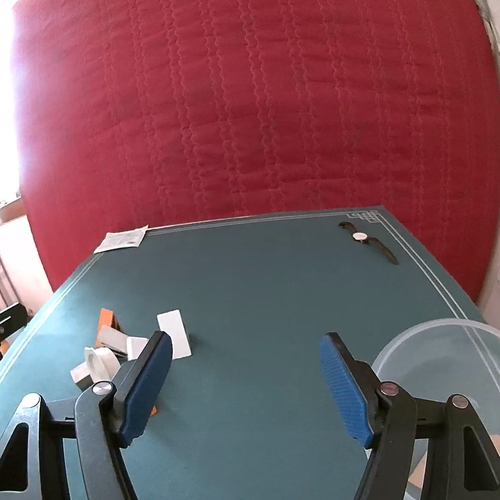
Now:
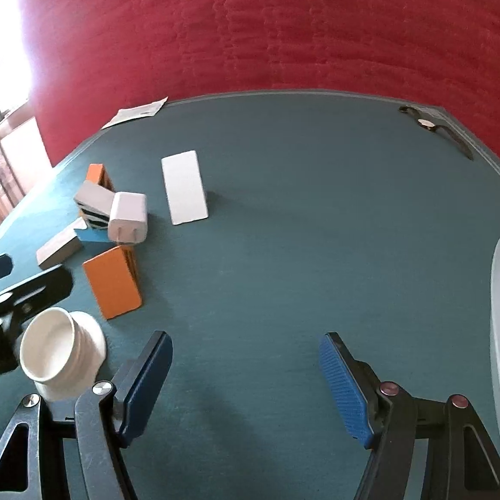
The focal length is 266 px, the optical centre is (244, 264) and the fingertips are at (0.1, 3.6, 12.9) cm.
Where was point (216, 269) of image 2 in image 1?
[200, 392]
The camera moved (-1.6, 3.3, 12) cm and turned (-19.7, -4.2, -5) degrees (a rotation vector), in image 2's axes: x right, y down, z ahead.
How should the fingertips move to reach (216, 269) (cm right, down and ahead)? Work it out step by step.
Same point in image 1: (200, 392)
Lens distortion: too large to triangulate
Depth ≈ 17.0 cm
Right of the camera = (x - centre x) × depth / focal length = (216 - 244) × 17.0 / 266 = -1.8 cm
Down from the camera = (y - centre y) × depth / focal length = (269 - 264) × 17.0 / 266 = 0.3 cm
From the fingertips = (right, down, depth) - fingertips = (-1.8, 0.3, 17.0) - (0.1, 3.6, 12.9) = (-1.9, -3.3, 4.1) cm
Between the fingers? no
